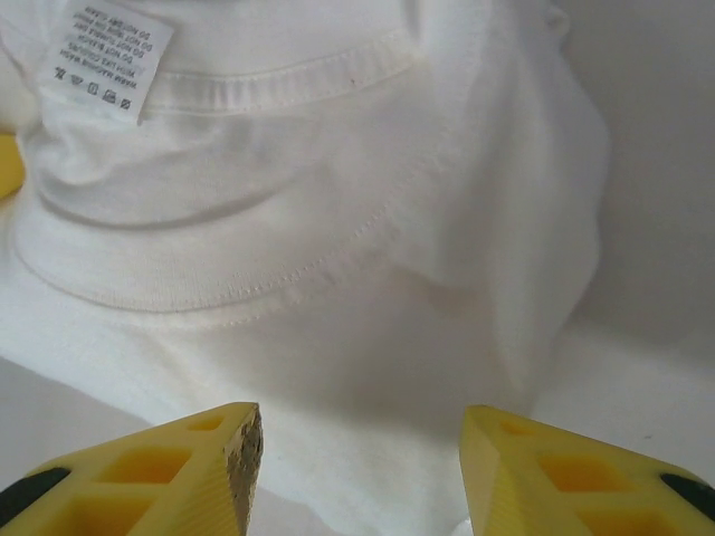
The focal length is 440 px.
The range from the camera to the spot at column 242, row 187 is 146 millimetres.
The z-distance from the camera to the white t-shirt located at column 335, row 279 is 134 millimetres.
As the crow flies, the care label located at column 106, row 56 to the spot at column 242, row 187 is 77 millimetres.
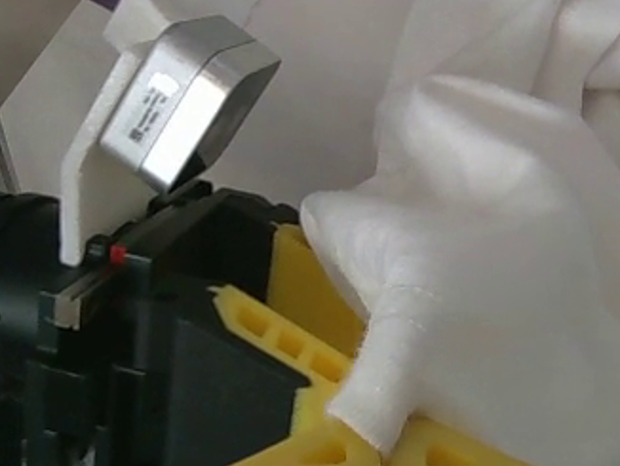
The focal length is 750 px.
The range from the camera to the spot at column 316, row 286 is 250 millimetres.
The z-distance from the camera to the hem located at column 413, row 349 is 90 millimetres.
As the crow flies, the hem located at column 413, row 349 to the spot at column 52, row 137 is 499 millimetres.
